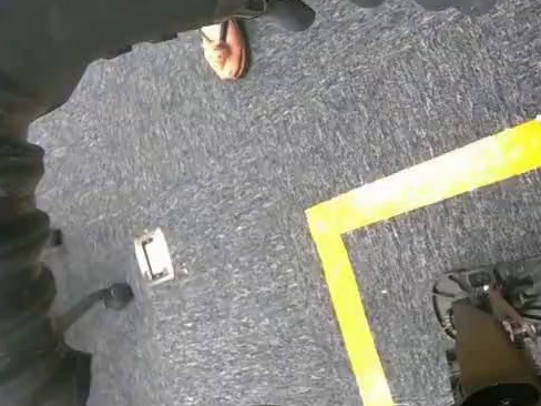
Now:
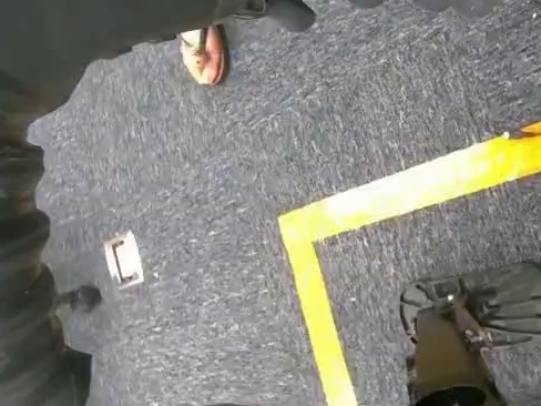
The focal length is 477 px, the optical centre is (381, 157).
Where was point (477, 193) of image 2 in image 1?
[510, 179]
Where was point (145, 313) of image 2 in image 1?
[177, 309]
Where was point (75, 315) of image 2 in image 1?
[109, 312]
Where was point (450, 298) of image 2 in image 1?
[485, 289]
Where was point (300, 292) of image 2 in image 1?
[330, 285]
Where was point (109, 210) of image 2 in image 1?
[137, 207]
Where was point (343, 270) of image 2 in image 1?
[373, 262]
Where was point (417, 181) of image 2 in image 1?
[447, 169]
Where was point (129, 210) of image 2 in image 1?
[156, 207]
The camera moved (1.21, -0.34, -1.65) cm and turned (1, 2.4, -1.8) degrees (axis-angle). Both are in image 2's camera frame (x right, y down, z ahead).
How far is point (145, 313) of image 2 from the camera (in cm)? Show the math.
In image 1: (177, 309)
Lens distortion: small
With the camera's turn undone = (177, 309) rotated by (-1, -2.4, 1.8) degrees = (147, 314)
Shift in x = 147 - 145 = 2 px, too small to triangulate
Depth by eye ≈ 101.8 cm
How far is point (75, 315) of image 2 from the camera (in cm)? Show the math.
In image 1: (109, 312)
Lens distortion: small
With the camera's turn undone = (109, 312) rotated by (-1, -2.4, 1.8) degrees = (75, 316)
Shift in y = 316 - 315 = 1 px, too small to triangulate
Depth by eye ≈ 114.9 cm
